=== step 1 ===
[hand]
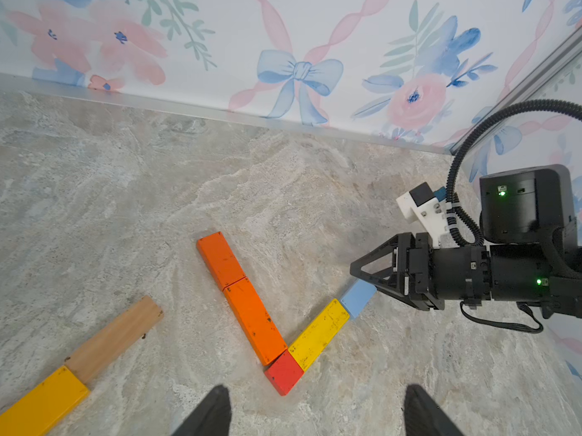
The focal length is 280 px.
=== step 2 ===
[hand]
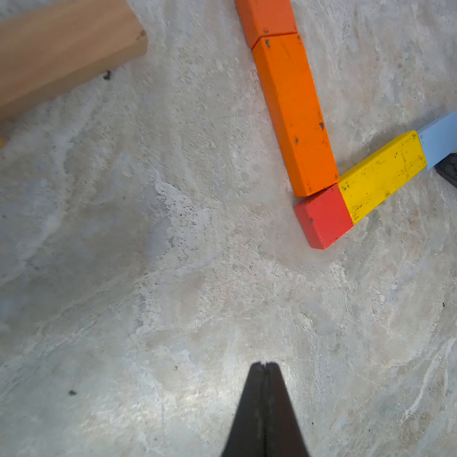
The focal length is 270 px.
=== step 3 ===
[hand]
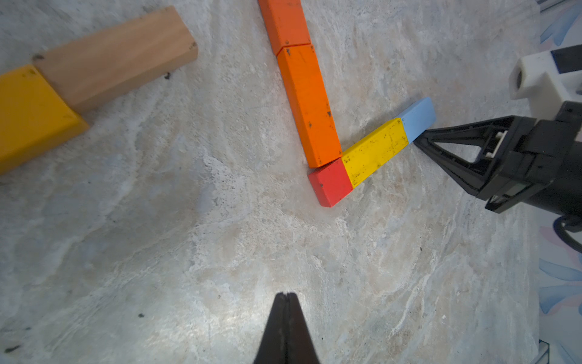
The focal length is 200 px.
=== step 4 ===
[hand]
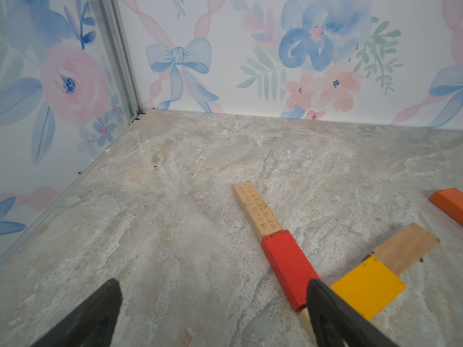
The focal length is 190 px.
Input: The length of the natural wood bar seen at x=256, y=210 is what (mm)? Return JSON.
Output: {"estimate_mm": 72}
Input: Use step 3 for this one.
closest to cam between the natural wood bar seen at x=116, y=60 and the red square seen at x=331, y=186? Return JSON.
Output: {"estimate": "natural wood bar"}
